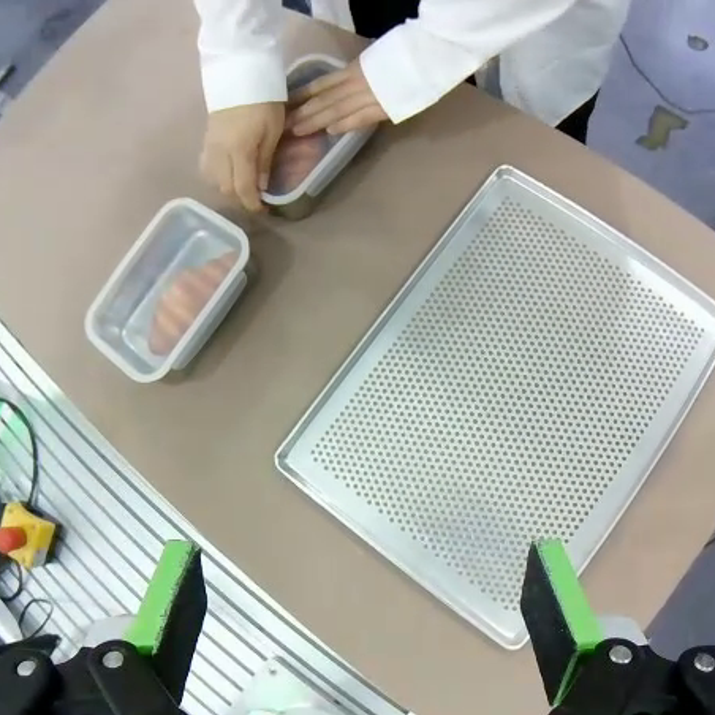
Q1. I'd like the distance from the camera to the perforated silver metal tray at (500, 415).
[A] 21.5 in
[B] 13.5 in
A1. [A] 21.5 in

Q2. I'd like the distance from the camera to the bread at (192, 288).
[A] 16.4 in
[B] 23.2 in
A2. [B] 23.2 in

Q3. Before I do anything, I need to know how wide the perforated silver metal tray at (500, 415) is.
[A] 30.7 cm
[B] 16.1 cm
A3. [A] 30.7 cm

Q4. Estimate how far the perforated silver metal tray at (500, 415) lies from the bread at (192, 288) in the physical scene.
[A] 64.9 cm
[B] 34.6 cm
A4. [B] 34.6 cm

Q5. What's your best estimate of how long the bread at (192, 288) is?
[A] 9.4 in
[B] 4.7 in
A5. [B] 4.7 in

